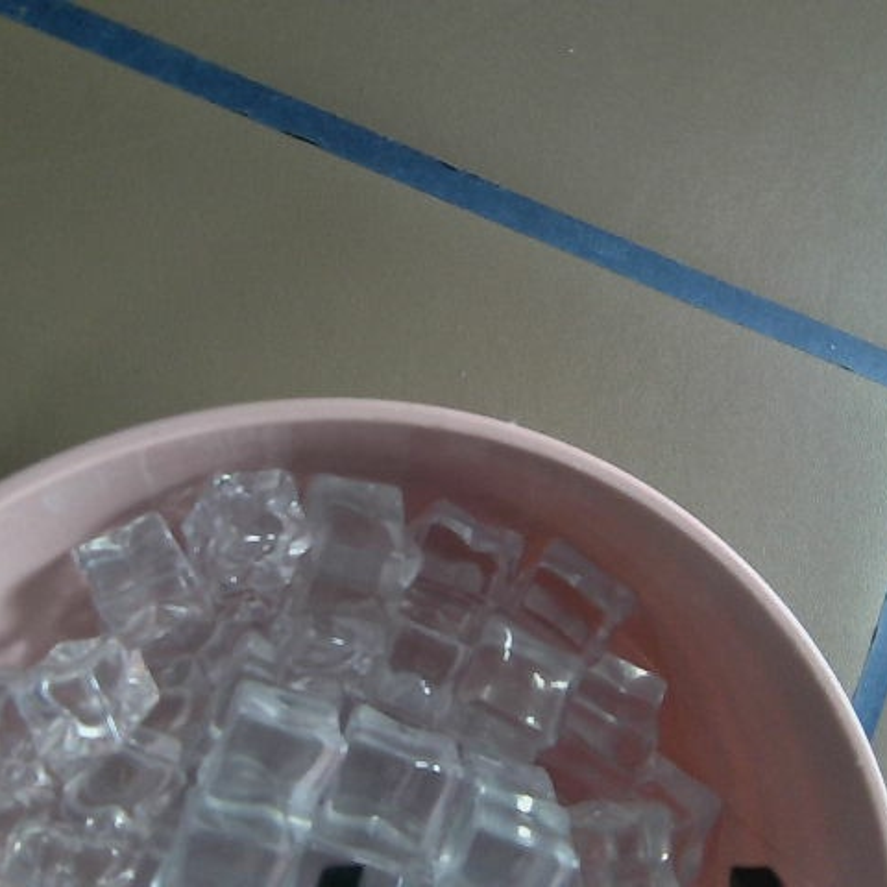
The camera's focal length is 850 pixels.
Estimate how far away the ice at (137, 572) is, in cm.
17.3
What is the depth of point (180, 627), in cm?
17.5
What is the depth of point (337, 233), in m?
0.230
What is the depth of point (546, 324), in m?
0.239
